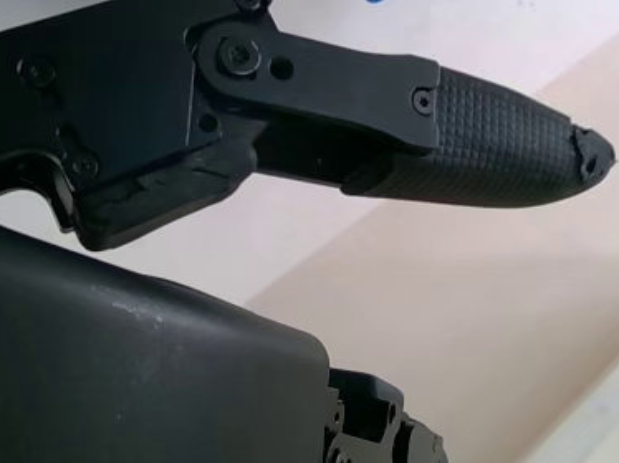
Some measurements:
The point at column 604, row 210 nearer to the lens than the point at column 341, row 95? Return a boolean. False
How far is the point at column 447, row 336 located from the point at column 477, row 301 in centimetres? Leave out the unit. 6.0
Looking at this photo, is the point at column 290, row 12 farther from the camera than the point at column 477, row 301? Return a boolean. False
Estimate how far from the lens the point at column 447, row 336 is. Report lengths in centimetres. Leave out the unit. 85.8
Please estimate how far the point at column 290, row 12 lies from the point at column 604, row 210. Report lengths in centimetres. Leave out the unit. 66.8
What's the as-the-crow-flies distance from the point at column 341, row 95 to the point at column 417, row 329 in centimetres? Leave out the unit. 80.3
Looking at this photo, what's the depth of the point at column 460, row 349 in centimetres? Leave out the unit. 85.1
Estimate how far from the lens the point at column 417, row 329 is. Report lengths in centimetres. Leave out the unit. 86.5
